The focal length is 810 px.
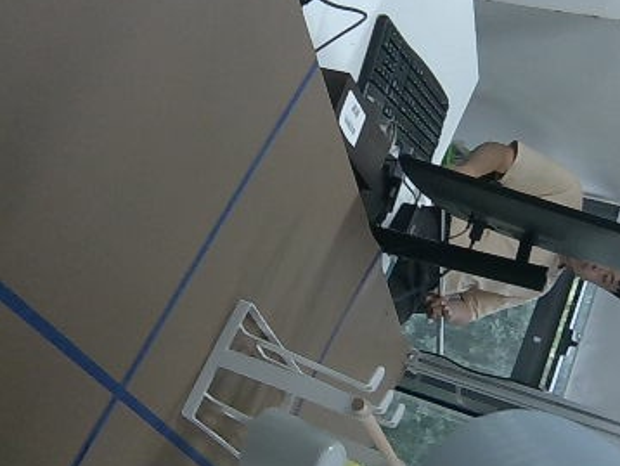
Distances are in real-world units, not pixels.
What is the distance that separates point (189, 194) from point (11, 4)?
0.255 m

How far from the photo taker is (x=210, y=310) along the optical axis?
0.799 m

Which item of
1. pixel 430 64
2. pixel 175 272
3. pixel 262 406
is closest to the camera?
pixel 175 272

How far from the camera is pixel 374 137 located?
116.7cm

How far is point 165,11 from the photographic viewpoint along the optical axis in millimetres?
618

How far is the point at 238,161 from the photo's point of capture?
30.27 inches

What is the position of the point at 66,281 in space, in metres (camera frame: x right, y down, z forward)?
(-0.176, 0.035, 0.598)

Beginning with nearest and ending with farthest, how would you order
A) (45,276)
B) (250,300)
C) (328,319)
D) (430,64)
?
(45,276), (250,300), (328,319), (430,64)

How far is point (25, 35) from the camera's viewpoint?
1.657 feet

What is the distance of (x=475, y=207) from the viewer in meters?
1.167

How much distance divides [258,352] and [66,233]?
1.229 feet

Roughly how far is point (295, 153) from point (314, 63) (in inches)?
3.85

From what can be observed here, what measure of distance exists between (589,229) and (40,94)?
721 millimetres

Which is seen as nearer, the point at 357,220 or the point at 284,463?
the point at 284,463

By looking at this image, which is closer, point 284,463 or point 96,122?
point 96,122

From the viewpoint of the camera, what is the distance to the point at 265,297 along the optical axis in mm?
898

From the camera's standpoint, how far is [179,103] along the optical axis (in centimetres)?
66.5

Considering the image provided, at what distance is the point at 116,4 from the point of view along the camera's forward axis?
1.866ft

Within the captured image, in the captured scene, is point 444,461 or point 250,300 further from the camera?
point 250,300

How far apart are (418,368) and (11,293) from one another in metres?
1.027

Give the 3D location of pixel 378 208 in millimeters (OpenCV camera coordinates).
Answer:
(113, -40, 1326)

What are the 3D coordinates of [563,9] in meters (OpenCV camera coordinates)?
(0.741, -0.653, 2.312)

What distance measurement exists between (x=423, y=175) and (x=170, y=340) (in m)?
0.481
